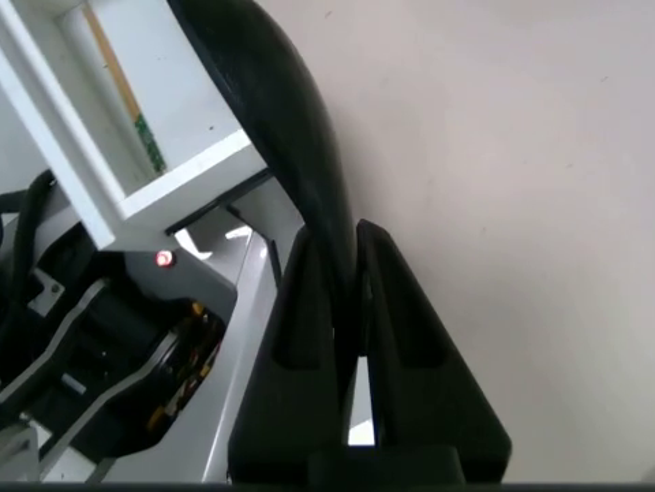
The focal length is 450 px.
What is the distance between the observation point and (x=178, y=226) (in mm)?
565

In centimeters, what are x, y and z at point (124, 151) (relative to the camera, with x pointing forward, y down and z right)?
(51.5, -11.1, -23.9)

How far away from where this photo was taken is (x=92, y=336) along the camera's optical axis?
0.693 meters

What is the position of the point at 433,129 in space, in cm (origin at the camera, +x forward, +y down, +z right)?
(14.8, -3.8, 3.5)

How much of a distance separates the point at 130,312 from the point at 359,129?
0.669 metres

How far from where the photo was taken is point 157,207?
0.450 metres

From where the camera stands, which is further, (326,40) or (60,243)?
(60,243)

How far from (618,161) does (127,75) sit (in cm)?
55.3

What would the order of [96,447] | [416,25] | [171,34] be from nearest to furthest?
[416,25]
[171,34]
[96,447]

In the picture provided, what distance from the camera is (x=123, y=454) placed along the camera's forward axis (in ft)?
2.386

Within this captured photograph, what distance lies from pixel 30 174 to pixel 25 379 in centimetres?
45.0

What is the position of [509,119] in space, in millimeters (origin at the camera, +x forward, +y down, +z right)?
(155, -43, 62)

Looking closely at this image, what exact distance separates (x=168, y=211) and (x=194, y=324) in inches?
13.48

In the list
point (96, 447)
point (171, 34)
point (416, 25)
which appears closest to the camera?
point (416, 25)

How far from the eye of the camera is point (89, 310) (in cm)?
70.4

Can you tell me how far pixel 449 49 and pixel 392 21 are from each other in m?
0.021

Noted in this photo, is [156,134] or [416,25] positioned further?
[156,134]

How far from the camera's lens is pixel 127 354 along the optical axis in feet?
2.299

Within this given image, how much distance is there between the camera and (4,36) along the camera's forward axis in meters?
0.401

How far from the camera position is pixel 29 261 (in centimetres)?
66.9

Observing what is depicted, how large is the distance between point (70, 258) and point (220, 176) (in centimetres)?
39.0

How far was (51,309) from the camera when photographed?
2.317ft

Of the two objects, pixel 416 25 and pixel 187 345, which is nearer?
pixel 416 25
